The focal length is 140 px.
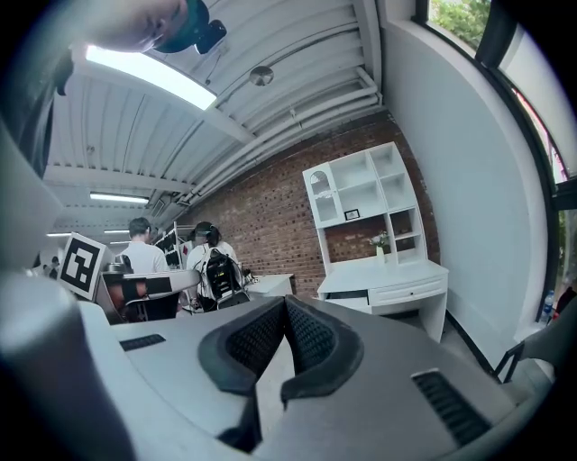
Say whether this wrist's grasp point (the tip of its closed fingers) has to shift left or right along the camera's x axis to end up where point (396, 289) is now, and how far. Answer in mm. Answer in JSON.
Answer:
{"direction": "right", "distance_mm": 765}

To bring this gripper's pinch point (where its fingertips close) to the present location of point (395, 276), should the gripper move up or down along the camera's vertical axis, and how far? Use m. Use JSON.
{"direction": "down", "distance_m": 0.323}

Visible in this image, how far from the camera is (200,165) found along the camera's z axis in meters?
2.15

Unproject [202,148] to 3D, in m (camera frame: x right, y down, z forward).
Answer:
(-1.350, -1.273, 1.783)

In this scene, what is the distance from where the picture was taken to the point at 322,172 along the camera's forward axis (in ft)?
4.31

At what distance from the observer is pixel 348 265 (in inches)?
55.71

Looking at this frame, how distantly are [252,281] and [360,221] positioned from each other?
4.782 ft

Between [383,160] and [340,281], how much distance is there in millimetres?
1343

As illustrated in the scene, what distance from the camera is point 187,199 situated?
249.0cm

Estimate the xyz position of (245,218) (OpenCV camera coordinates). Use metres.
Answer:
(-0.683, -0.153, 2.191)

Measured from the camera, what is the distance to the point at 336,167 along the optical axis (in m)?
1.37

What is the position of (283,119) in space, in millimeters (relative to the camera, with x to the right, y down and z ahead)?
(-47, -1525, 1612)

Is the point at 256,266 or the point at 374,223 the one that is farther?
the point at 256,266

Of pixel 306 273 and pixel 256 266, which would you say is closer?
pixel 306 273

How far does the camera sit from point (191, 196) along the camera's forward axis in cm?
252.4

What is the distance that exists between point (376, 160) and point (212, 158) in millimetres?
2510

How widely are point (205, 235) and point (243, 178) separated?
1.40 meters

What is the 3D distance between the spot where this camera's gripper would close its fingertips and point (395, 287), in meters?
1.06

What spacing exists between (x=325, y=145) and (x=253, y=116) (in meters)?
1.05

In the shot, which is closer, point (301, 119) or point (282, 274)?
point (301, 119)

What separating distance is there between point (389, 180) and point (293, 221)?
1.22 meters

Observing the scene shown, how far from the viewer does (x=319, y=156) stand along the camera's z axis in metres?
1.63

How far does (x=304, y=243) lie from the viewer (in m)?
1.74

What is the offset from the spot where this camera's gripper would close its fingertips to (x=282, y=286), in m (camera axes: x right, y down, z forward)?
(-0.044, 0.652, 1.428)

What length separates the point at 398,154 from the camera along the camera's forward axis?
975 millimetres
